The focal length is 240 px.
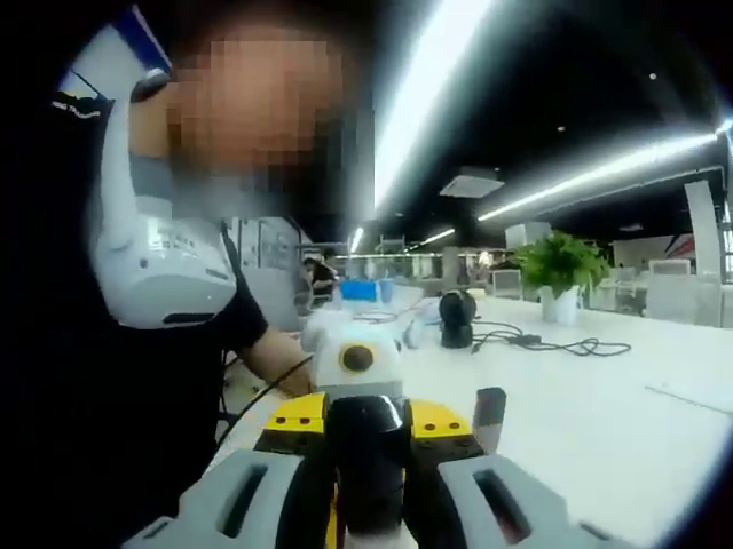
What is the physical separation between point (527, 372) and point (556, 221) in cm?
506.7

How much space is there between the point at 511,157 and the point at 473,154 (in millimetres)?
587

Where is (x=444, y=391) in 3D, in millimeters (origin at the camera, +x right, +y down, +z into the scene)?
(104, 170, 339)

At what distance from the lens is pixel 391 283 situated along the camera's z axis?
1526mm

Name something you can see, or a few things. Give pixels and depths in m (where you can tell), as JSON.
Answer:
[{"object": "white shoulder panel", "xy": [149, 286]}, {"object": "dark rounded cap", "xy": [367, 440], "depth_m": 0.080}]

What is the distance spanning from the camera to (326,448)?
0.221ft

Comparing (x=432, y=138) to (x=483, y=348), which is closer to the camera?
(x=483, y=348)

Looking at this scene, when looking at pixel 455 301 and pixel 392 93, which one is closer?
pixel 455 301

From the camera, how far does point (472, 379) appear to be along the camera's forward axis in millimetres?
372

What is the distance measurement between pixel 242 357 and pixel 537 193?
461.0 centimetres

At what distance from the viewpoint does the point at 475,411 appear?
175mm

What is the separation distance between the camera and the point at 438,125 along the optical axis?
241.3 centimetres

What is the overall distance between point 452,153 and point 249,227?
3.066 meters

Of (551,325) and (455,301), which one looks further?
(551,325)

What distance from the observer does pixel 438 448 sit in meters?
0.063

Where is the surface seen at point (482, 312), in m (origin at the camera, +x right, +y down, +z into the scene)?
(0.480, 0.139, 1.031)

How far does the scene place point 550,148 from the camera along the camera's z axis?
2.292 metres

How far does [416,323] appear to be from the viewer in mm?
659
